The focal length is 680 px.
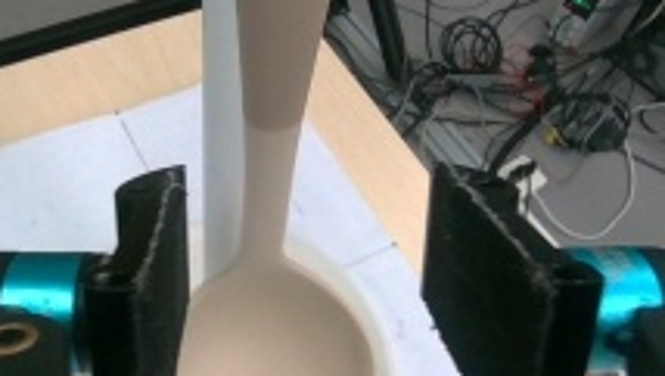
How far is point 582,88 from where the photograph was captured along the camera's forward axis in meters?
1.557

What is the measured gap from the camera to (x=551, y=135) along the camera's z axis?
1.485 m

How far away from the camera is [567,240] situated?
4.452 ft

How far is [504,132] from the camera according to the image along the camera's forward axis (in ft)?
4.864

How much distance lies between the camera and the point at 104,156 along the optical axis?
0.486m

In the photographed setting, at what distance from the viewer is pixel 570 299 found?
0.237ft

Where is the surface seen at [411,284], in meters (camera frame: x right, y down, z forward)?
(0.052, 0.065, 0.469)

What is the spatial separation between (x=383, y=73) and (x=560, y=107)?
381 millimetres

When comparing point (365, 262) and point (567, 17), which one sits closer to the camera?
point (365, 262)

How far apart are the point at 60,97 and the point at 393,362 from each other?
0.332 m

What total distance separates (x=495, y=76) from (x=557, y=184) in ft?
0.911

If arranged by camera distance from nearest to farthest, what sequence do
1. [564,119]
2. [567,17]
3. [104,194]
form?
[104,194], [564,119], [567,17]

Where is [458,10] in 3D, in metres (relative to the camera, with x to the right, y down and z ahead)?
(0.303, -0.438, 1.731)

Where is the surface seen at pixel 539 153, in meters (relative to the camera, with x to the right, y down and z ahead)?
(0.419, -0.070, 1.470)

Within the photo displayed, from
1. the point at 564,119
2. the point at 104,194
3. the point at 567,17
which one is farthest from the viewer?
the point at 567,17

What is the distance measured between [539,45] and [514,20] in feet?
0.398

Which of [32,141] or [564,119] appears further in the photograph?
[564,119]

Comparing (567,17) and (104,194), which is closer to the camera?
(104,194)

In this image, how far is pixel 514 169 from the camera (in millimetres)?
1383

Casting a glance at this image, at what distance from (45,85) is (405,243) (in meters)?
0.319

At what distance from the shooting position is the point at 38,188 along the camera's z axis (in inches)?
18.17

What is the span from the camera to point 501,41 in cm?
166.9
